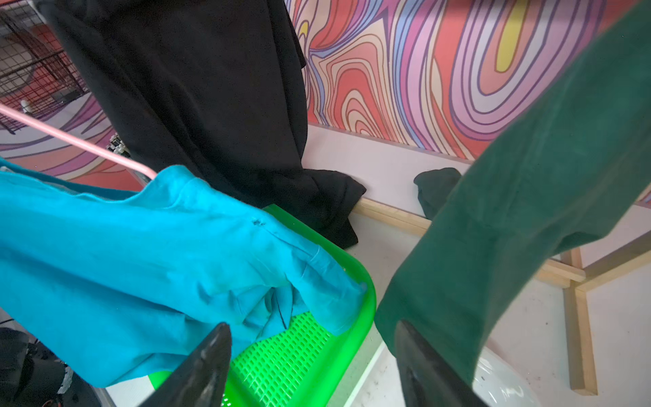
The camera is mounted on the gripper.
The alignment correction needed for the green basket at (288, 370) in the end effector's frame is 3.8 cm to the left and 24.7 cm down.
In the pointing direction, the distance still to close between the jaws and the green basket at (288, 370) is 12.3 cm.
